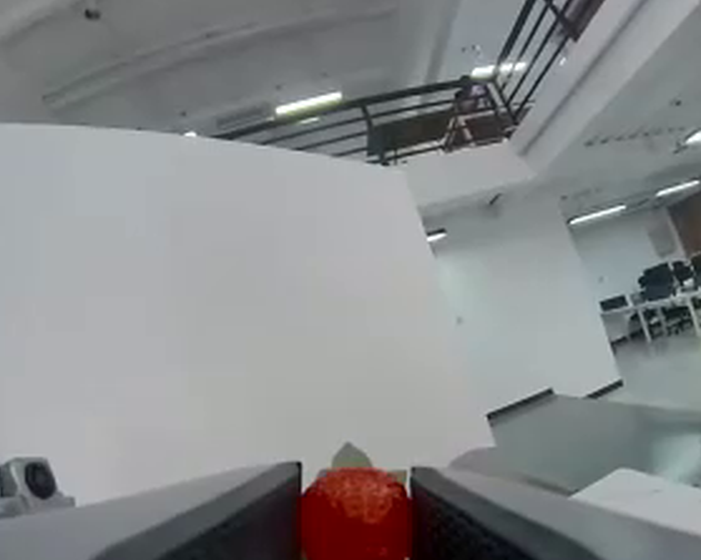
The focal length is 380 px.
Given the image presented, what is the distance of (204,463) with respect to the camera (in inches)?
55.03

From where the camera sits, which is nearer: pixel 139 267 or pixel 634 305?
pixel 139 267

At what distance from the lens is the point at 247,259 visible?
5.388ft

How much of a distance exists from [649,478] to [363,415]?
3.466ft

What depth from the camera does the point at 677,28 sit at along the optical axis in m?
1.518

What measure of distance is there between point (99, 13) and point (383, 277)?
484.4cm

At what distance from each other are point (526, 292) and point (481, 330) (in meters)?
0.805

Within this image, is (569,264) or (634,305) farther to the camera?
(634,305)

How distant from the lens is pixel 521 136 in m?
3.362

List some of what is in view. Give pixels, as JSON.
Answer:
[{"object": "strawberry", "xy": [360, 526]}]

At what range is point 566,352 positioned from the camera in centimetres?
439.6

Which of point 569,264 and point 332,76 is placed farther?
point 332,76

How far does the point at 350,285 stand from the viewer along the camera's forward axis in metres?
1.651

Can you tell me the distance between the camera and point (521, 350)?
4.416 metres

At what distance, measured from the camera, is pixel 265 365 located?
4.994ft

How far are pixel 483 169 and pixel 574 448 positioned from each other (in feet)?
8.602

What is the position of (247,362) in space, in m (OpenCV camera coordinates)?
(-0.426, 0.341, 1.519)

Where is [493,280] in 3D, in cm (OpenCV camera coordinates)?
(182.1, -0.5, 464.5)
